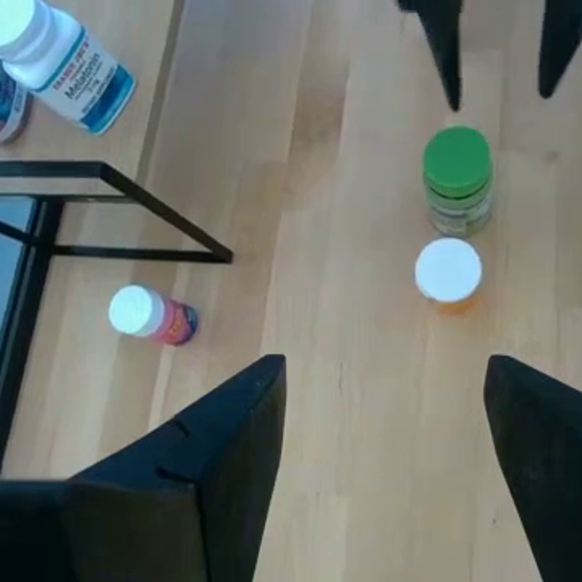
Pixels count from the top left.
Measured along its longest side, the pink bottle located at <156, 317> is about 3 inches.
The z-distance from the camera to the pink bottle located at <156, 317> is 16 inches.
The real-world width of the white cap located at <450, 272> is close to 2 inches.
Between the white bottle located at <54, 57> and the white cap located at <450, 272>, the one lying at greater depth is the white cap.
